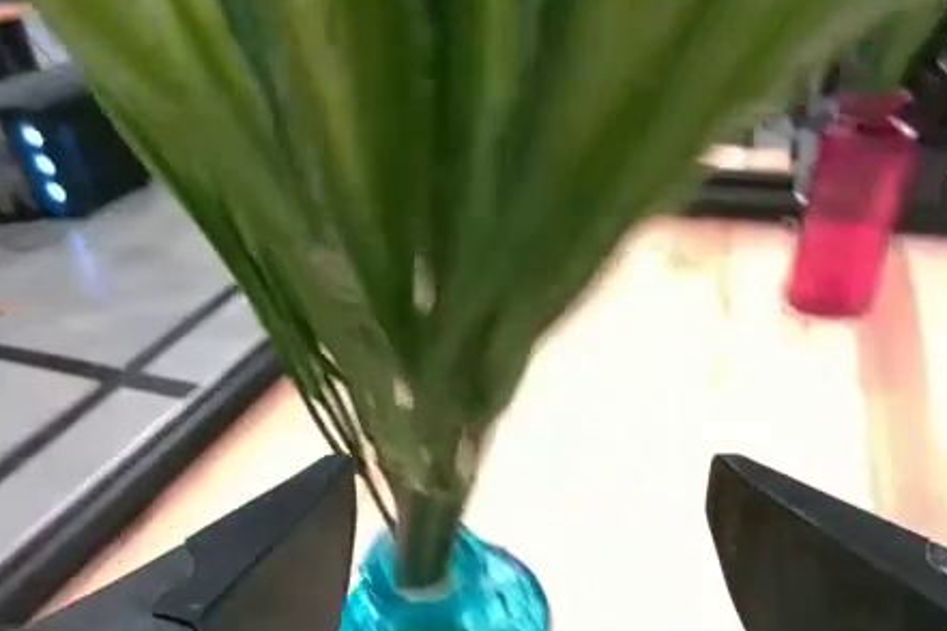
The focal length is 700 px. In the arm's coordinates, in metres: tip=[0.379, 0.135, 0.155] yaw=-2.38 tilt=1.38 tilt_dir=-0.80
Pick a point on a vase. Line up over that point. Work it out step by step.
Vase: at (443, 629)
Where the gripper would land: (532, 490)
Offset right in the picture ≈ -0.018 m
Offset up in the picture ≈ 0.014 m, ignoring height (the point only appears below the landing spot because of the viewpoint)
Picture right, in the arm's axes = (cos(yaw), sin(yaw)) = (cos(-2.38), sin(-2.38)) = (-0.724, -0.690)
Picture up, in the arm's axes = (-sin(yaw), cos(yaw)) = (0.690, -0.724)
Move = offset right × picture right + offset up × picture up = -0.018 × (-0.724, -0.690) + 0.014 × (0.690, -0.724) = (0.023, 0.002) m
Goal = tip + move = (0.379, 0.135) + (0.023, 0.002) = (0.402, 0.137) m
Length of the move = √(0.023² + 0.002²) = 0.023 m
Lined up before moving (within 0.02 m)? 0.023 ≥ 0.02, so no
